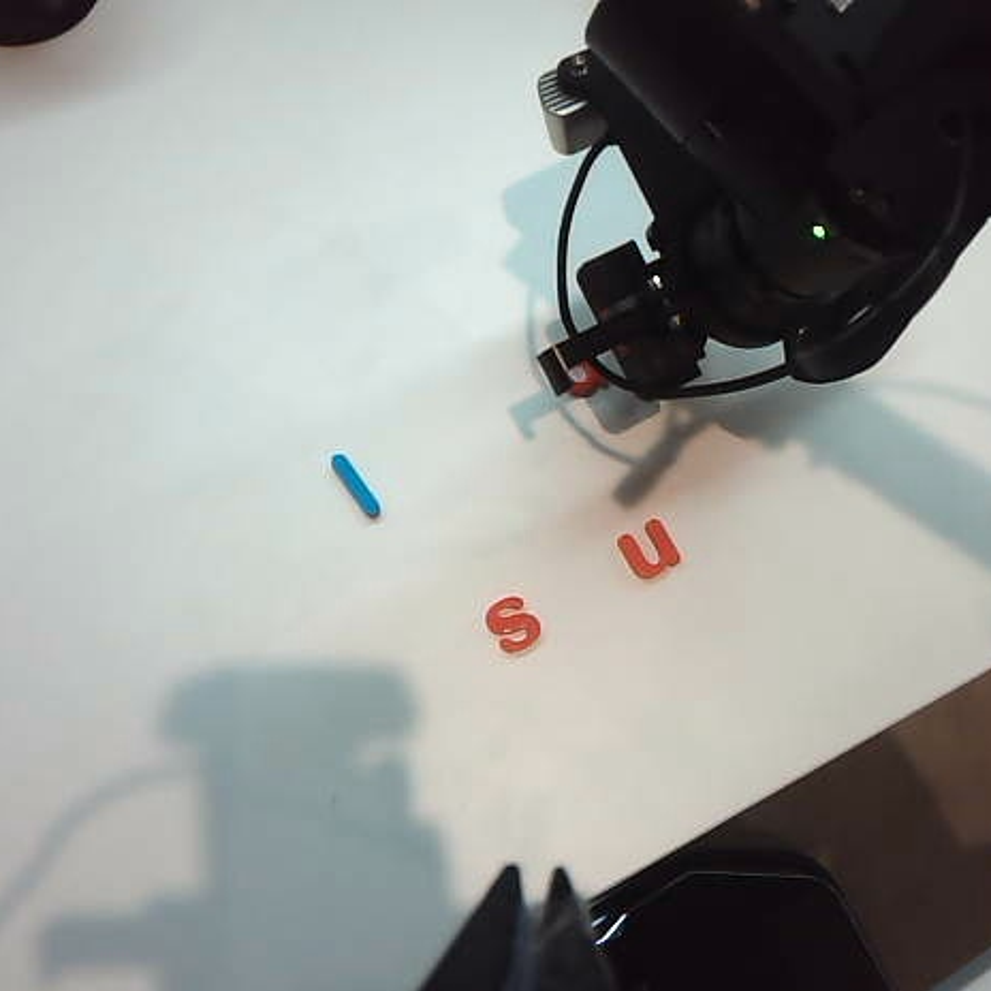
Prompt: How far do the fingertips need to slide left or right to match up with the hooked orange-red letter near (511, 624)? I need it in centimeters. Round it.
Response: I need to move sideways to line up with the hooked orange-red letter near (511, 624), and the move is 4 centimeters left.

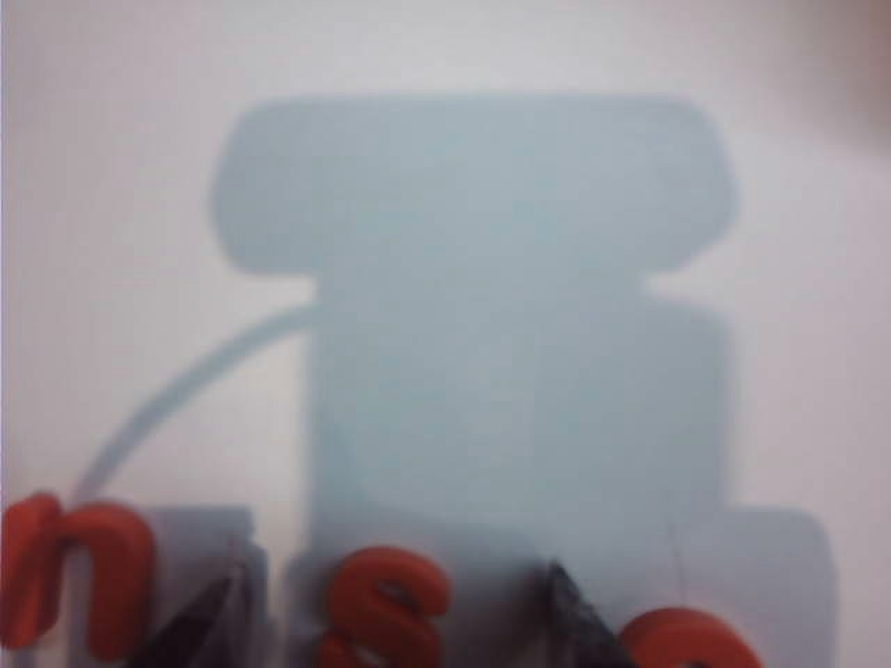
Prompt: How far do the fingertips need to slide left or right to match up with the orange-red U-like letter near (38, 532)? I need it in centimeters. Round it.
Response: I need to move sideways to line up with the orange-red U-like letter near (38, 532), and the move is 6 centimeters left.

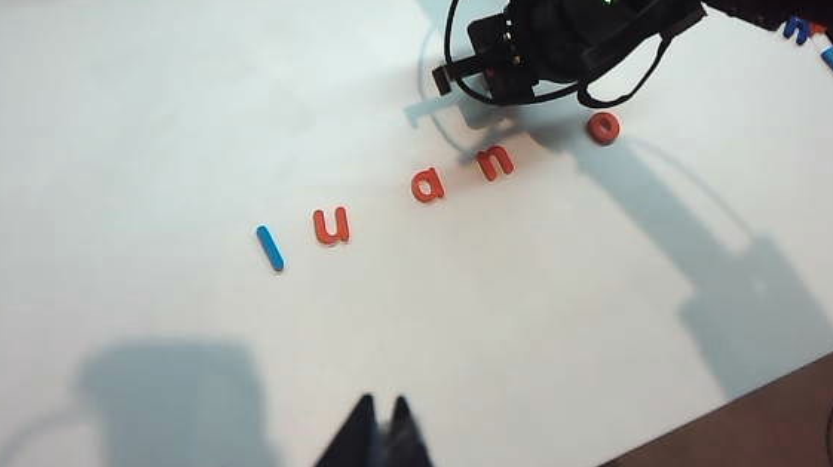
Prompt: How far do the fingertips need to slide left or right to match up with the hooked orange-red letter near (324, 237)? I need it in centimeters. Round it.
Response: I need to move sideways to line up with the hooked orange-red letter near (324, 237), and the move is 8 centimeters left.

